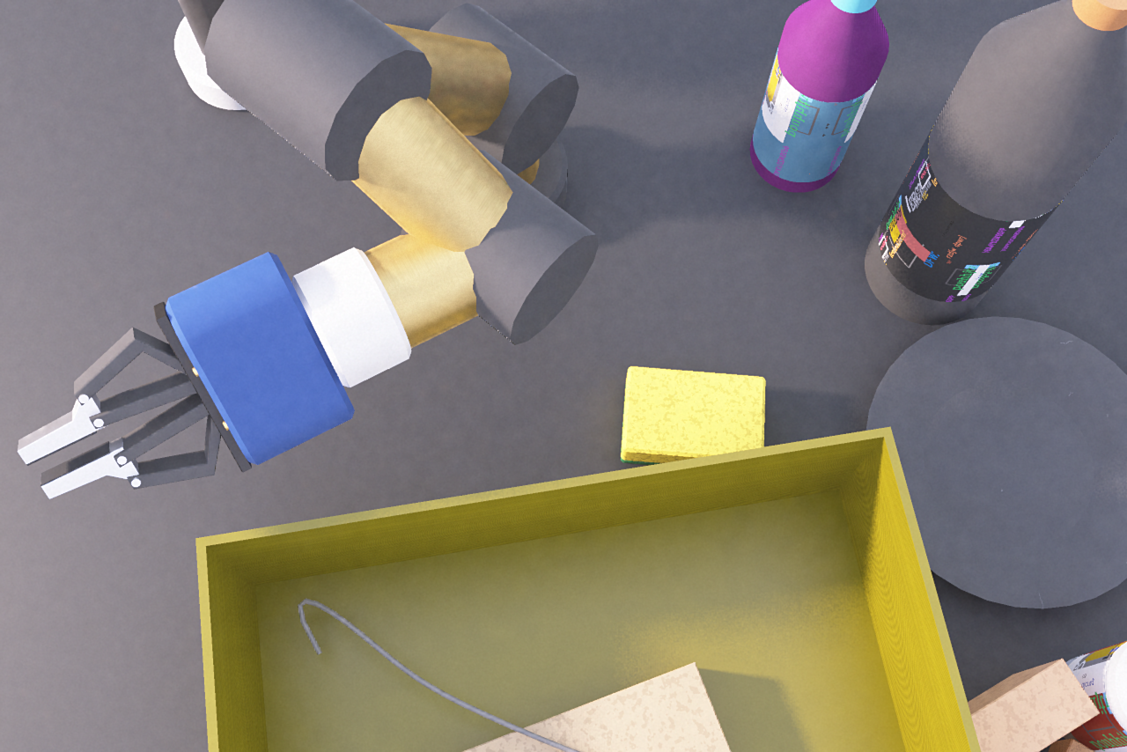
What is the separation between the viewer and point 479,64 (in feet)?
2.246

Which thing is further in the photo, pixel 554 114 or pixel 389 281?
pixel 554 114

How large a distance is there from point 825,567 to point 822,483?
0.056m

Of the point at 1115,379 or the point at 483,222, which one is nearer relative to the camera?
the point at 483,222

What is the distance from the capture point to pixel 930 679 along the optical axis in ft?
2.198

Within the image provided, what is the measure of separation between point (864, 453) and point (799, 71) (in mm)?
246

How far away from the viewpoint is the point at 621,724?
28.16 inches

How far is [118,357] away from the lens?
598mm

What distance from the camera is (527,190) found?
644 millimetres

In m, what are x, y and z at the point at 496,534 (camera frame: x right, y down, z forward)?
(-0.043, 0.101, 0.750)

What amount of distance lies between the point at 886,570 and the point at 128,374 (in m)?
0.521

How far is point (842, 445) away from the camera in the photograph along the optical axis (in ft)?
2.252

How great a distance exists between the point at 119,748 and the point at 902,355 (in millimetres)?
568

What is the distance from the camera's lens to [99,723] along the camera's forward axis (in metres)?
0.740

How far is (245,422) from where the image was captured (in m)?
0.618

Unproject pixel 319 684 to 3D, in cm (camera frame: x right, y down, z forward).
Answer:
(-15.4, 19.4, 74.7)
